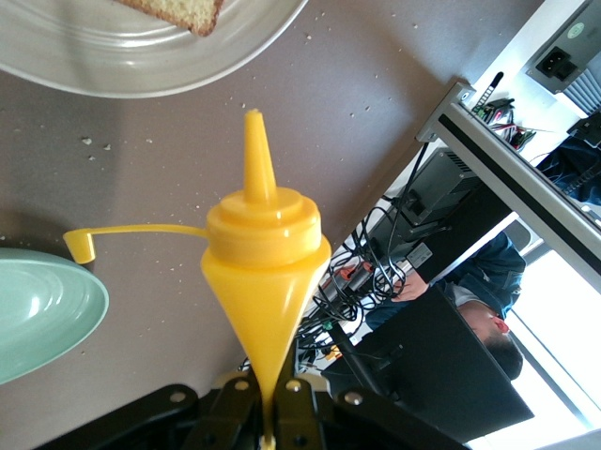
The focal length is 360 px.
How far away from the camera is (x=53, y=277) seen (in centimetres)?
29.0

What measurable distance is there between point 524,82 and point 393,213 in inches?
10.43

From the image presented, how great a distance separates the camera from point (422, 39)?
0.33 m

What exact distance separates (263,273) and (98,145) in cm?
17.7

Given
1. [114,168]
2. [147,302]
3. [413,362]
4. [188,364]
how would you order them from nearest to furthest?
[114,168] < [147,302] < [188,364] < [413,362]

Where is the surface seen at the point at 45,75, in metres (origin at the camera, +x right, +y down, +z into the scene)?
(-0.117, -0.069, 0.163)

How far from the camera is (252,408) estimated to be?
10.8 centimetres

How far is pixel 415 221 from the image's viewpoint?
1.969 feet

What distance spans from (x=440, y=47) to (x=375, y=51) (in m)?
0.09

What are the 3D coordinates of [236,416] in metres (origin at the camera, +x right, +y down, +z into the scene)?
(-0.018, 0.052, 0.099)

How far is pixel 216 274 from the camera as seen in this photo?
12.3 centimetres

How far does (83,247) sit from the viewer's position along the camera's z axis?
0.958 feet

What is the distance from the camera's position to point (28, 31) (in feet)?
0.51

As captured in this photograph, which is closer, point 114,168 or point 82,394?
point 114,168

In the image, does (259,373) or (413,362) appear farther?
(413,362)

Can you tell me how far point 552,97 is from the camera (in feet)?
2.06

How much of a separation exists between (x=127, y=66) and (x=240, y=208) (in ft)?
0.40
